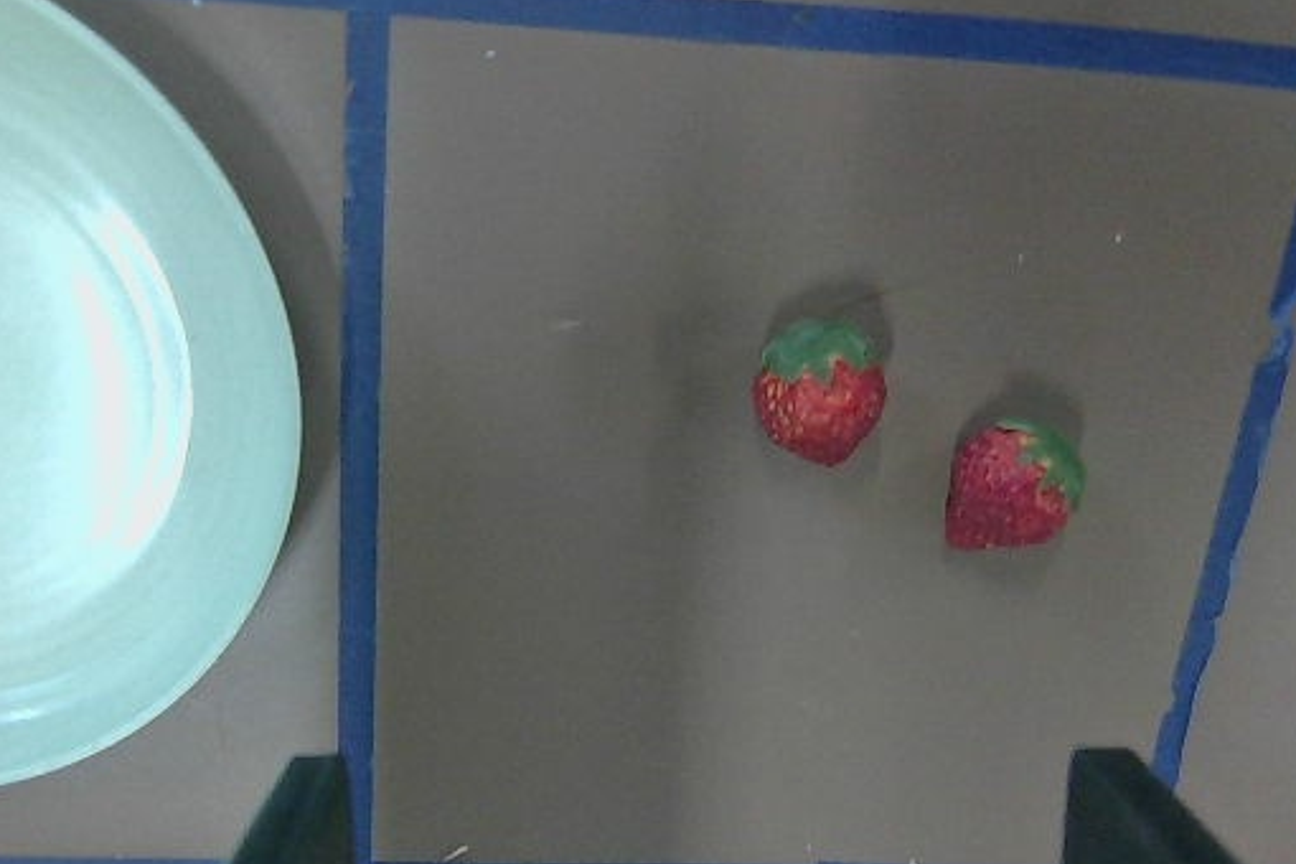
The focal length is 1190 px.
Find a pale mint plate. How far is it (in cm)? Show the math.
Position in the image: (44, 390)
Edge pixels: (43, 1), (43, 771)
Apparent span = 771 - 1 = 770 px
Physical span ≈ 18.0 cm
Distance = focal length · physical span / apparent span = 1190 · 18.0 / 770 = 27.8 cm
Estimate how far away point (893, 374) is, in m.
0.309
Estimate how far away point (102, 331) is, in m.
0.282
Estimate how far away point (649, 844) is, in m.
0.351
